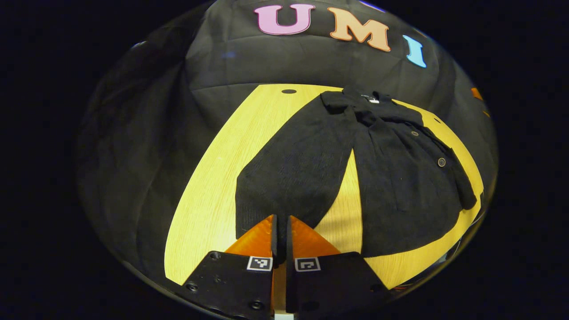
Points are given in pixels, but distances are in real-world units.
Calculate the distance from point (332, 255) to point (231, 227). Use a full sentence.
The direct distance between point (332, 255) and point (231, 227) works out to 107 mm.
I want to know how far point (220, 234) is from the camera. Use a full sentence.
The distance from the camera to point (220, 234) is 119 mm.
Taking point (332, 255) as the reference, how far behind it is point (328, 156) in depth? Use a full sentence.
The camera's distance to point (328, 156) is greater than its distance to point (332, 255) by 138 mm.
